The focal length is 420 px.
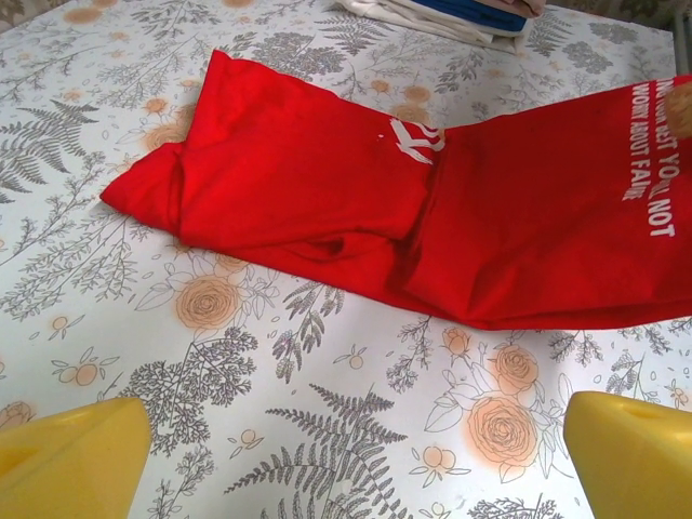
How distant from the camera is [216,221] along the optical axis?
293 millimetres

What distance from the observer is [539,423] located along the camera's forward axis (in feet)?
0.78

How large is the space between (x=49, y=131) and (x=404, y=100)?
327mm

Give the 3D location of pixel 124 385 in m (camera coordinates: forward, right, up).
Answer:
(0.238, -0.128, -0.071)

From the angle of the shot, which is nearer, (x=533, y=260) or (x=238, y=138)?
(x=533, y=260)

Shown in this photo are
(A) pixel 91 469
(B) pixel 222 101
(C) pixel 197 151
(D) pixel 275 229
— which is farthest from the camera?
(B) pixel 222 101

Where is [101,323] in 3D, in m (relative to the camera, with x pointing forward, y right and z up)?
(0.259, -0.154, -0.040)

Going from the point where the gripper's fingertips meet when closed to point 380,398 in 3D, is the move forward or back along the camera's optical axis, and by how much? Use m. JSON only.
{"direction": "forward", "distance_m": 0.149}

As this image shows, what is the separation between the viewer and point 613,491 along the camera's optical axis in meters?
0.08

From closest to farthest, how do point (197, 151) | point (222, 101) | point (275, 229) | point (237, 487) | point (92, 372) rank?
point (237, 487), point (92, 372), point (275, 229), point (197, 151), point (222, 101)

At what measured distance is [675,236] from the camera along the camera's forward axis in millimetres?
195

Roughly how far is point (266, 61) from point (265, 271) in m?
0.28

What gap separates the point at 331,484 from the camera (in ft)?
0.70

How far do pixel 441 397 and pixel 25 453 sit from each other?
0.21 meters

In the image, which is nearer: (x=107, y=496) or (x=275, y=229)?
(x=107, y=496)

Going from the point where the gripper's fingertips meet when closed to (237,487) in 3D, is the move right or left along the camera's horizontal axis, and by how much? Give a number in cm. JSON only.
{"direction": "left", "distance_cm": 5.9}

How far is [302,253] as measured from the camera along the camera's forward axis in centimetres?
29.3

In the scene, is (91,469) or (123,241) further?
(123,241)

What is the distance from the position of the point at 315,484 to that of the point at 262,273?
13.7 cm

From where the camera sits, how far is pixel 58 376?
23.8 cm

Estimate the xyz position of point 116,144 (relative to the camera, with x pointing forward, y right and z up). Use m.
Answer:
(0.358, -0.200, 0.099)

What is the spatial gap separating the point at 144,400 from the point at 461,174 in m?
0.26

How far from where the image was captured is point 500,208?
0.941 ft

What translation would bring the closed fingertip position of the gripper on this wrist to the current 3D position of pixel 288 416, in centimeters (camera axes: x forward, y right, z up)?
(13.9, -3.6, -5.3)

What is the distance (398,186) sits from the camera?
0.32 metres

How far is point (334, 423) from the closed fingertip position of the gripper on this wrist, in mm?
150

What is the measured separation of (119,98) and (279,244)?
0.24m
